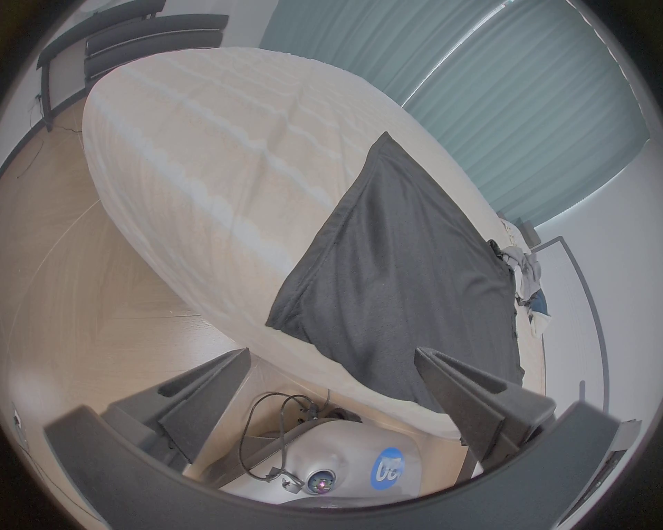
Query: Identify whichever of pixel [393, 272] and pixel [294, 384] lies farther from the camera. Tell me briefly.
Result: Farther: pixel [294, 384]
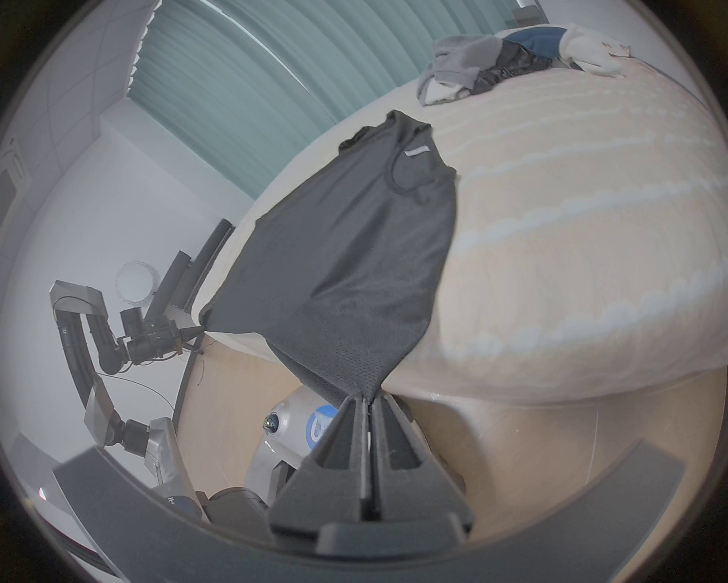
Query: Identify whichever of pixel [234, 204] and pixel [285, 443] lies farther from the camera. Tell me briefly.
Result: Farther: pixel [234, 204]
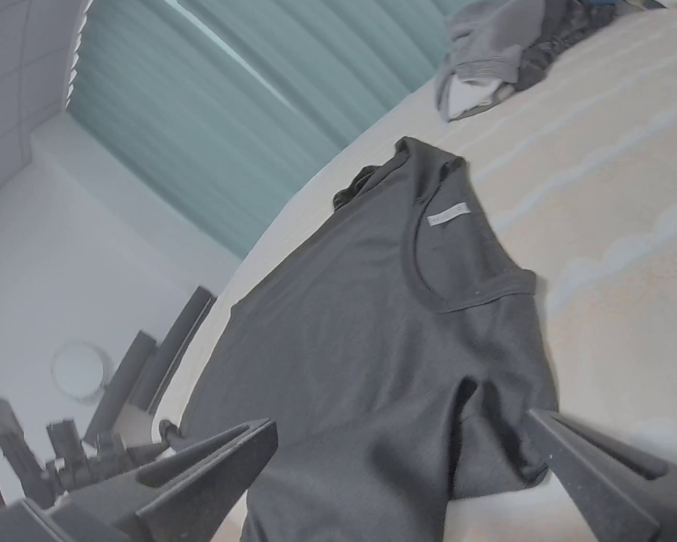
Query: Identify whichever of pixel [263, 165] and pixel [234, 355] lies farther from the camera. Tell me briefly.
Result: Farther: pixel [263, 165]
